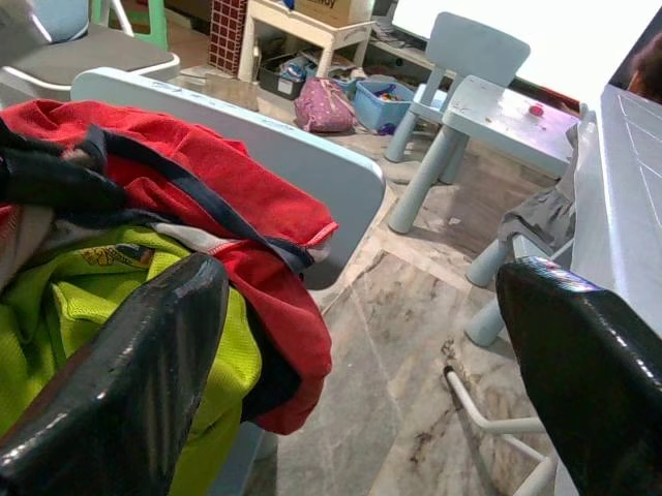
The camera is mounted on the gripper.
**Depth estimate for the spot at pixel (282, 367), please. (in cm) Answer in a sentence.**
In this image, the depth of the spot at pixel (282, 367) is roughly 28.4 cm.

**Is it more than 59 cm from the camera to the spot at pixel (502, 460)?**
Yep.

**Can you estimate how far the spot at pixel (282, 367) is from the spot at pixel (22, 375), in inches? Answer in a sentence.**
The Euclidean distance from the spot at pixel (22, 375) to the spot at pixel (282, 367) measures 5.7 in.

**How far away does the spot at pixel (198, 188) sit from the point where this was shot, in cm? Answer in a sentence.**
The spot at pixel (198, 188) is at a depth of 27.2 cm.

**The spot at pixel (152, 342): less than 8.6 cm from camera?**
Yep.

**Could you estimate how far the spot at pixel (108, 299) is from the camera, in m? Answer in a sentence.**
Looking through the camera, the spot at pixel (108, 299) is about 0.231 m away.

